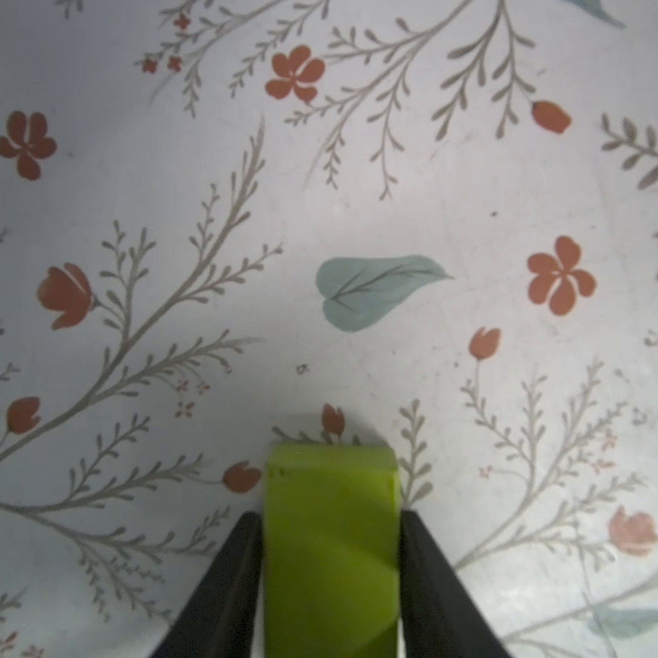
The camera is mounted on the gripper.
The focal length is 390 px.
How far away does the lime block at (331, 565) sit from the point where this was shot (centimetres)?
8.4 cm.

